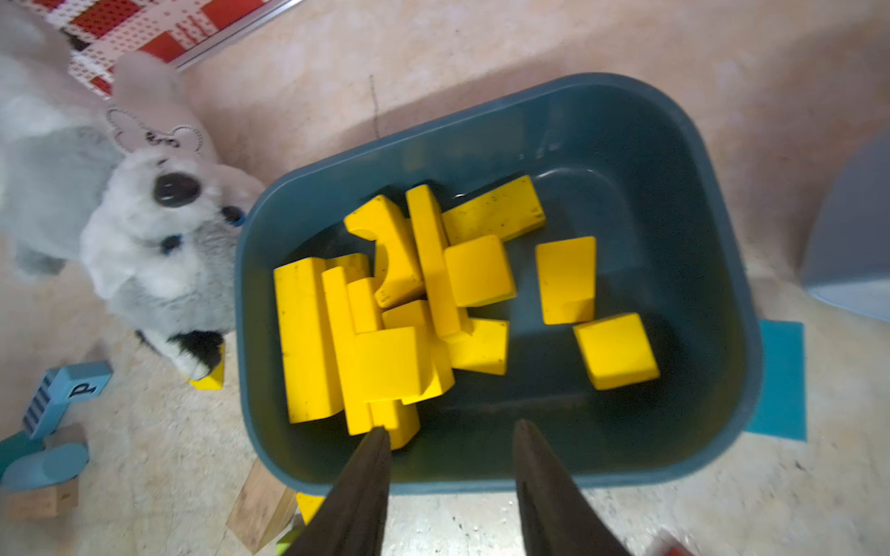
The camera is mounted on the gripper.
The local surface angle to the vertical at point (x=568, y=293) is 45 degrees.
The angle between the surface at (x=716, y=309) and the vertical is 7 degrees.
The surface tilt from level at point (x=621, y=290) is 2 degrees.
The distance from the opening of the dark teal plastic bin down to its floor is 64 mm.
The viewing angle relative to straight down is 17 degrees.
